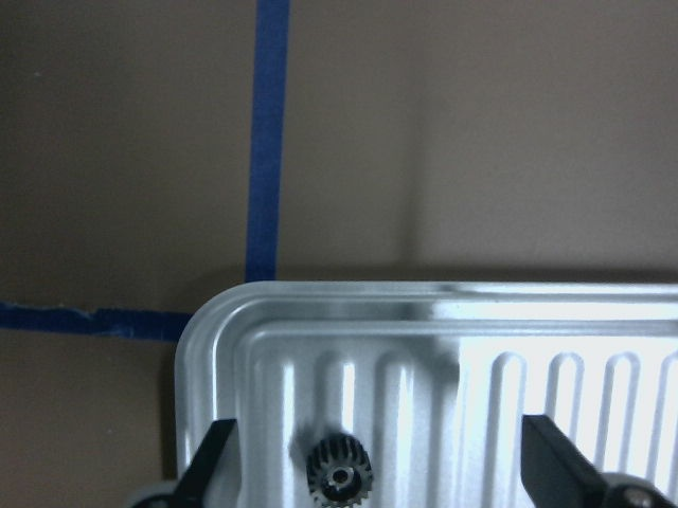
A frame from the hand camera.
<question>Say whether I should move up or down, in my camera's view, to point at the small black bearing gear located at 337,465.</question>
<answer>Down.</answer>
<question>Left or right: where is the small black bearing gear located at 337,465 relative to the jaws?</question>
<answer>Left.</answer>
